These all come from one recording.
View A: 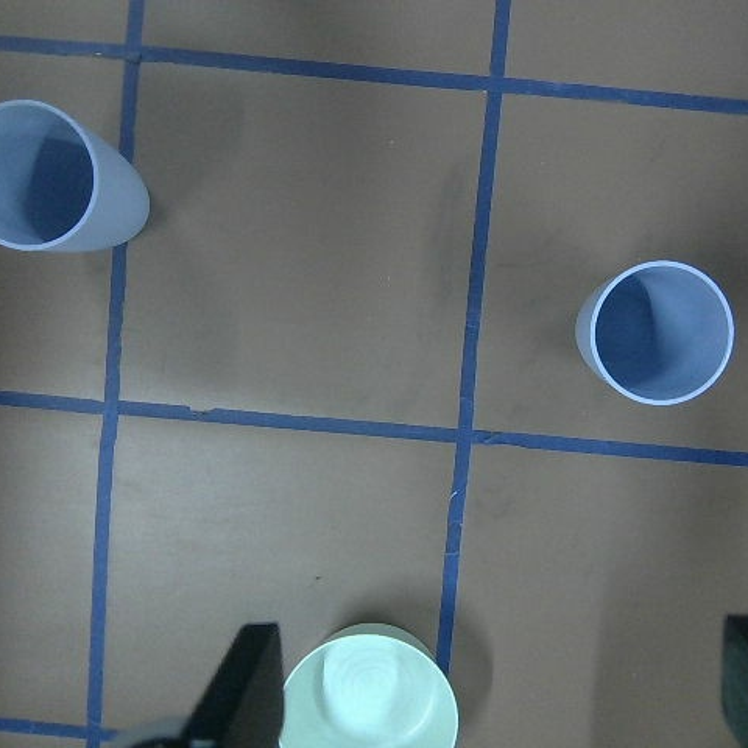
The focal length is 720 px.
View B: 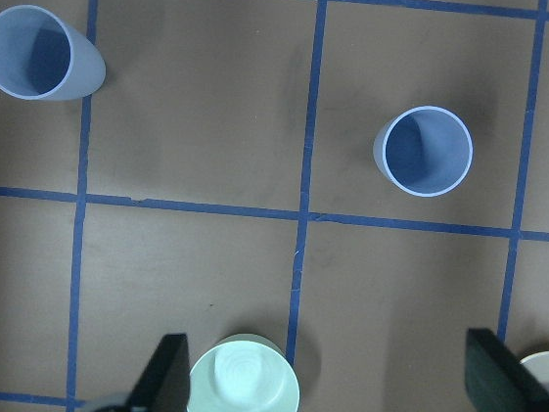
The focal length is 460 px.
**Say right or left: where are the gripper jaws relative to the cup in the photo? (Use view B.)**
Right

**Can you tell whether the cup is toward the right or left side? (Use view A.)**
Left

